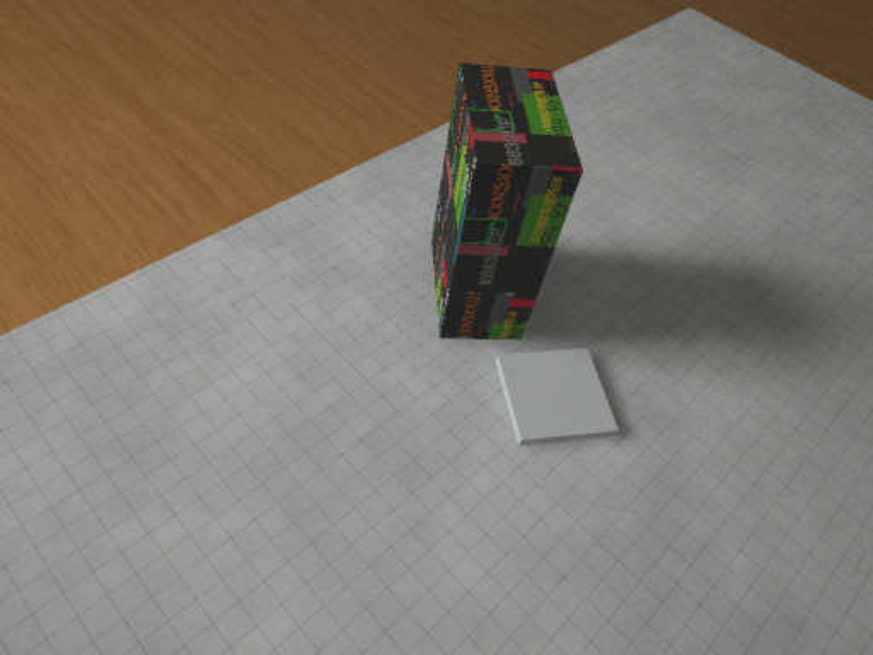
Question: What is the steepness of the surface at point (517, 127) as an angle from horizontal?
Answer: 0 degrees

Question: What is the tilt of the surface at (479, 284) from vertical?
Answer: 0 degrees

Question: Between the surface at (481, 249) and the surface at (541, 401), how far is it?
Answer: 0.108 metres

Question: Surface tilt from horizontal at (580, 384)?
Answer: 0 degrees

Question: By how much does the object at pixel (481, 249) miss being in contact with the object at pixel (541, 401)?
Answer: 0.016 metres

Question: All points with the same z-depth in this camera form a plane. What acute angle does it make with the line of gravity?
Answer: 51 degrees

